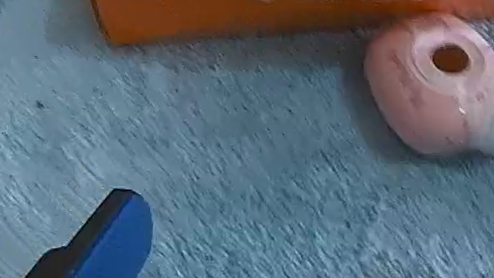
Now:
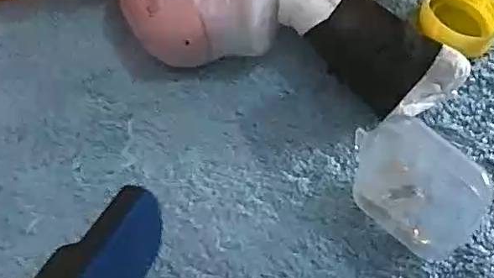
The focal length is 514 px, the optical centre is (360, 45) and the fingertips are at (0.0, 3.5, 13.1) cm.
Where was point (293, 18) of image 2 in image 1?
out of view
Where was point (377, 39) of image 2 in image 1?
out of view
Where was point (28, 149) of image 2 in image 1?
[263, 217]
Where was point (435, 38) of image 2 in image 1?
out of view
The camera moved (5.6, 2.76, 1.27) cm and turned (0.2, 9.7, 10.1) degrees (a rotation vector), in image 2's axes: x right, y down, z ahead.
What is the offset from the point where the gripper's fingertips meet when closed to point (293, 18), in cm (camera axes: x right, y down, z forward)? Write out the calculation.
Same point in image 1: out of view, so can't triangulate
Depth ~ 15.4 cm
Right of the camera = (x - centre x) * depth / focal length = (293 - 360) * 15.4 / 514 = -2.0 cm
Down from the camera = (y - centre y) * depth / focal length = (18 - 45) * 15.4 / 514 = -0.8 cm
Offset = (right, down, depth) - fingertips = (-2.0, -0.8, 15.4) - (0.0, 3.5, 13.1) = (-2.0, -4.3, 2.3) cm
Would the fingertips close on that exact spot? no
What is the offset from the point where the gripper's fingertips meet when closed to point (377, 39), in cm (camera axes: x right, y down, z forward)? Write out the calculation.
Same point in image 1: out of view, so can't triangulate
Depth ~ 15.2 cm
Right of the camera = (x - centre x) * depth / focal length = (377 - 360) * 15.2 / 514 = 0.5 cm
Down from the camera = (y - centre y) * depth / focal length = (39 - 45) * 15.2 / 514 = -0.2 cm
Offset = (right, down, depth) - fingertips = (0.5, -0.2, 15.2) - (0.0, 3.5, 13.1) = (0.5, -3.7, 2.1) cm
Would the fingertips close on that exact spot? no
